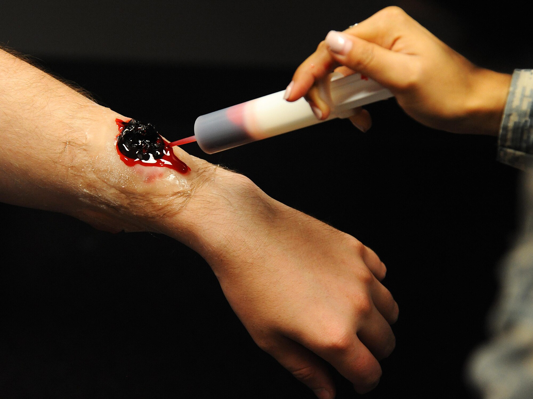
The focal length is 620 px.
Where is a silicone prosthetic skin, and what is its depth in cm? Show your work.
Location: (134, 175)
Edge pixels: (70, 143), (184, 203)
Size in the image = sqrt((184 - 70)^2 + (203 - 143)^2) = 129 px
Real size: about 9.0 cm
Distance from the camera = focal length * real size / size in the image = 620 * 9.0 / 129 = 43.3 cm
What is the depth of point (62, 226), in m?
0.525
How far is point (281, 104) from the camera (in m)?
0.375
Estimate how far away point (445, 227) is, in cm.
53.6
